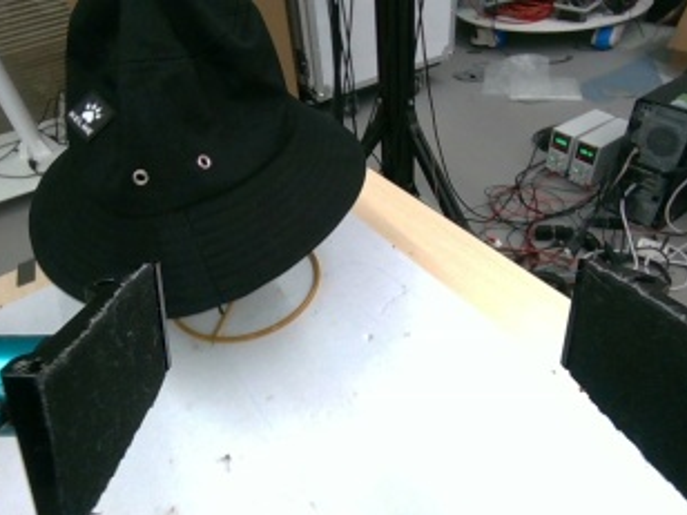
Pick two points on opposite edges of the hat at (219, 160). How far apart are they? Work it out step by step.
Real span ≈ 21.5 cm
Opposite edges: (70, 132), (359, 188)
Apparent span = √((359 - 70)² + (188 - 132)²) = 294 px
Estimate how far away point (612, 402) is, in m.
0.086
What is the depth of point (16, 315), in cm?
51.0
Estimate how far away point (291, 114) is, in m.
0.362
